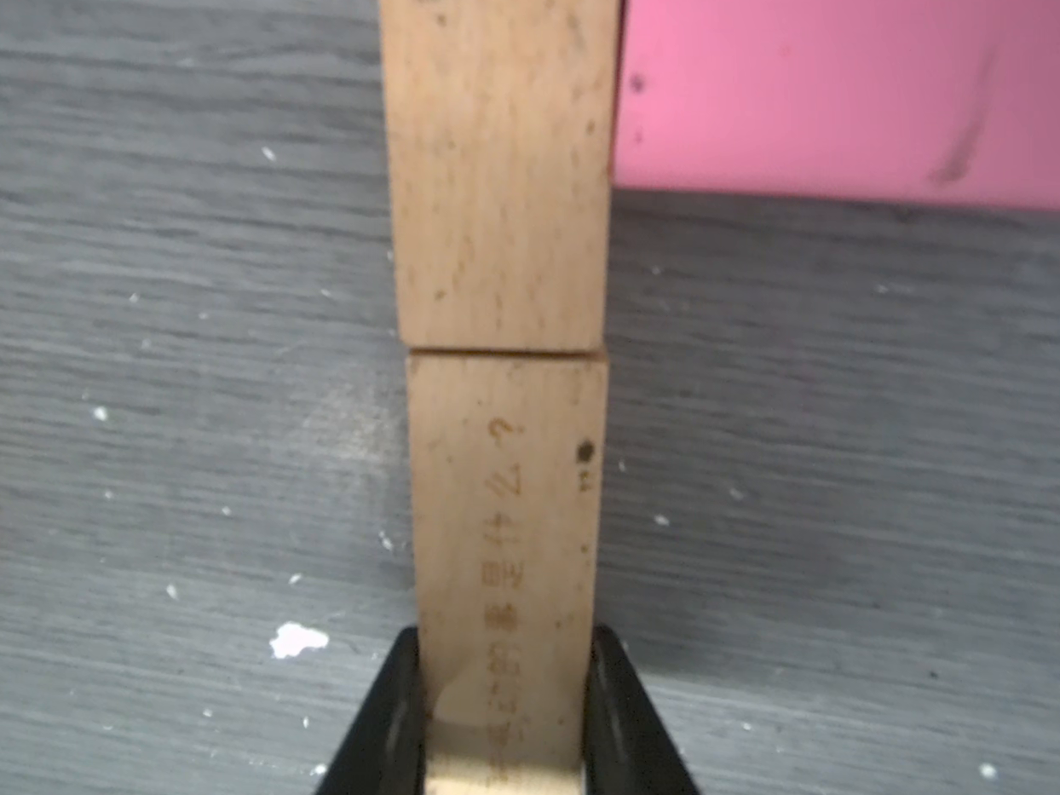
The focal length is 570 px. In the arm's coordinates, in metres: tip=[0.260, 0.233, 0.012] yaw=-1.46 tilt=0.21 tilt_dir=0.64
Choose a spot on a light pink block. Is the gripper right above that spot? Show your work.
Light pink block: pixel (909, 29)
Where the gripper would land: (517, 652)
Gap right in the picture ≈ 0.039 m
Gap up in the picture ≈ 0.086 m
Picture right, in the arm's axes = (cos(yaw), sin(yaw)) = (cos(-1.46), sin(-1.46)) = (0.111, -0.994)
Picture up, in the arm's axes = (-sin(yaw), cos(yaw)) = (0.994, 0.111)
Move = gap right × picture right + gap up × picture up = 0.039 × (0.111, -0.994) + 0.086 × (0.994, 0.111) = (0.090, -0.029) m
New position = tip + move = (0.260, 0.233) + (0.090, -0.029) = (0.350, 0.204) m
Distance to move = √(0.090² + (-0.029)²) = 0.095 m
Lined up (within 0.02 m)? 0.095 ≥ 0.02, so no
